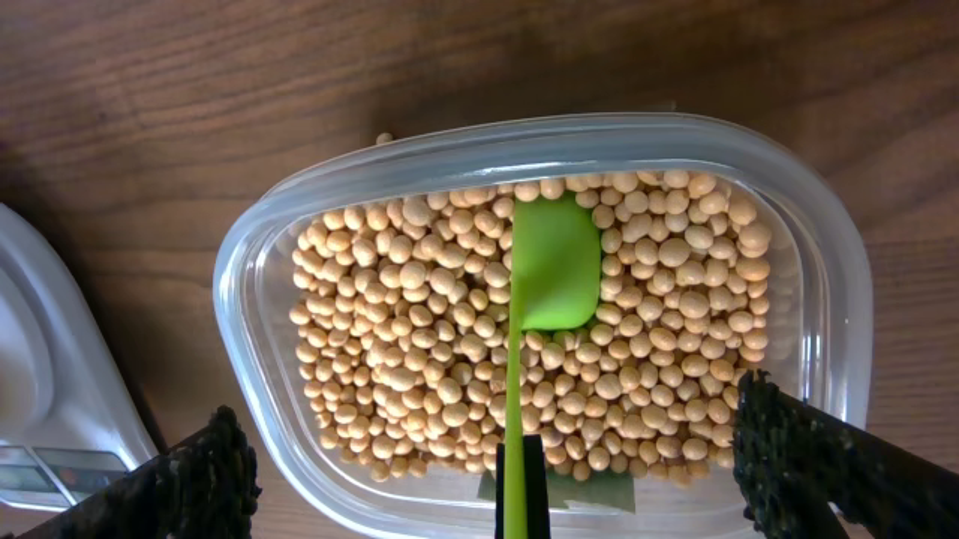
Relative to where the gripper currently aims, the green spoon at (x=555, y=292) lies 0.8 inches to the right and 0.4 inches up.
The gap from the gripper tips to the white scale at (x=75, y=439) is around 11.5 inches.
In the pointing direction, the distance still to close between the jaws and the green spoon at (x=555, y=292) is 1.8 inches.
